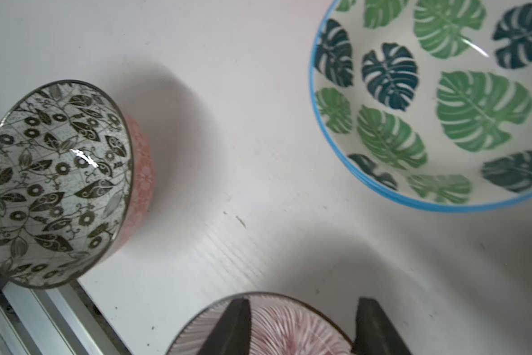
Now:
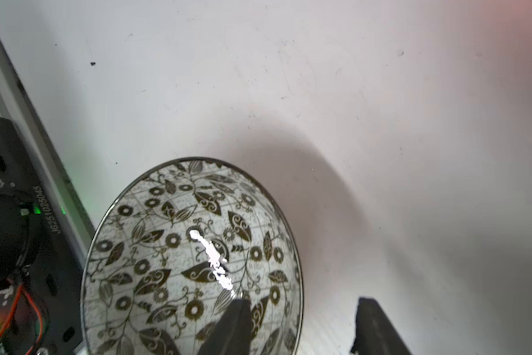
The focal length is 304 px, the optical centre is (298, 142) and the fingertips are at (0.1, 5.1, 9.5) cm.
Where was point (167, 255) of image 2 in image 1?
[59, 181]
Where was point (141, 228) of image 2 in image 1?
[27, 157]
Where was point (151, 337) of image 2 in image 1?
[46, 239]
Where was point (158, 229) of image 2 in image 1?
[46, 159]
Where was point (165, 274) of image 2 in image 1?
[59, 195]
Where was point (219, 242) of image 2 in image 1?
[103, 164]
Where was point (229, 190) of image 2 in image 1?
[97, 114]
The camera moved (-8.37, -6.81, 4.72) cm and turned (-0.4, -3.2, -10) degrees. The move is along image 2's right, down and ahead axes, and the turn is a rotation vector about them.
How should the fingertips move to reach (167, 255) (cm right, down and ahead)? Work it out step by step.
Same point in image 1: (59, 181)
Lens distortion: small
With the camera's turn undone = (59, 181) rotated by (0.4, 3.2, 10) degrees = (83, 138)
Disparity in y = 138 − 255 = -117 px
Pixels from centre = 138 − 142 = -4 px
Depth = (focal length × move down − pixels from centre × move ahead) ÷ disparity = (304 × (-6.81) − (-4) × 4.72) ÷ (-117) = (-2070.24 − (-18.88)) ÷ (-117) = -2051.36 ÷ (-117) = 17.5 cm
Right of the camera ≈ -7.5 cm
Down from the camera ≈ 6.1 cm
From the fingertips = (right, down, depth) − fingertips = (-7.5, 6.1, 17.5) − (0.1, 5.1, 9.5) = (-7.6, 1.0, 8.0) cm
Would the fingertips close on that exact spot? no
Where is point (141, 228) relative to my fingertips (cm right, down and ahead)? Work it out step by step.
Same point in image 1: (27, 157)
Lens distortion: small
With the camera's turn undone = (27, 157) rotated by (0.4, 3.2, 10) degrees = (58, 111)
Disparity in y = 111 − 228 = -117 px
Pixels from centre = 111 − 142 = -31 px
Depth = (focal length × move down − pixels from centre × move ahead) ÷ disparity = (304 × (-6.81) − (-31) × 4.72) ÷ (-117) = (-2070.24 − (-146.32)) ÷ (-117) = -1923.92 ÷ (-117) = 16.4 cm
Right of the camera ≈ -8.5 cm
Down from the camera ≈ 4.3 cm
From the fingertips = (right, down, depth) − fingertips = (-8.5, 4.3, 16.4) − (0.1, 5.1, 9.5) = (-8.6, -0.8, 6.9) cm
Would the fingertips close on that exact spot? no
